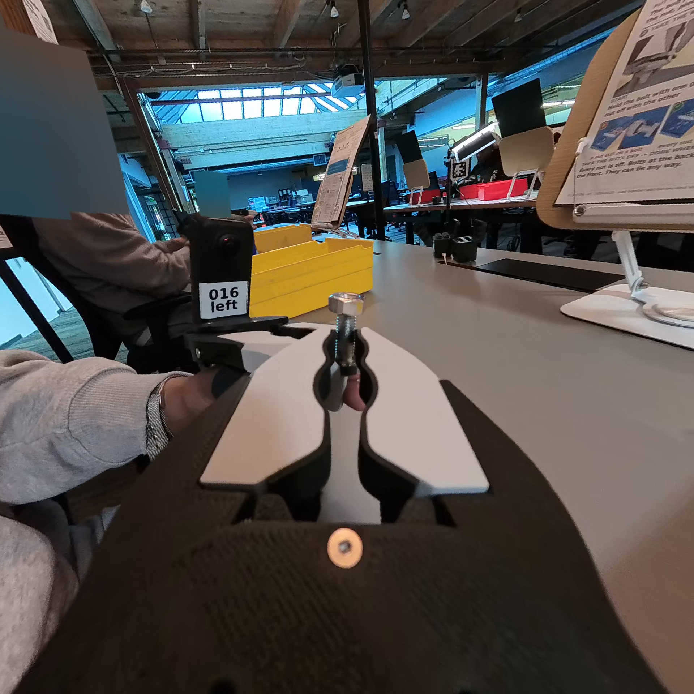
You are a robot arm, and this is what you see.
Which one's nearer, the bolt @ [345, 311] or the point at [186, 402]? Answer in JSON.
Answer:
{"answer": "bolt @ [345, 311]"}
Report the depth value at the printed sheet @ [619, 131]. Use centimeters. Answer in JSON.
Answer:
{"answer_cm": 32.5}
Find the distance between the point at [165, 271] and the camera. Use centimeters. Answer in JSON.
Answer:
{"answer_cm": 80.8}
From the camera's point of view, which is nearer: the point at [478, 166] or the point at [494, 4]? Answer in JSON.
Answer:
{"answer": "point at [478, 166]"}
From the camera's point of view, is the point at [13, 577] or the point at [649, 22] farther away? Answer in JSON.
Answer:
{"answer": "point at [649, 22]"}
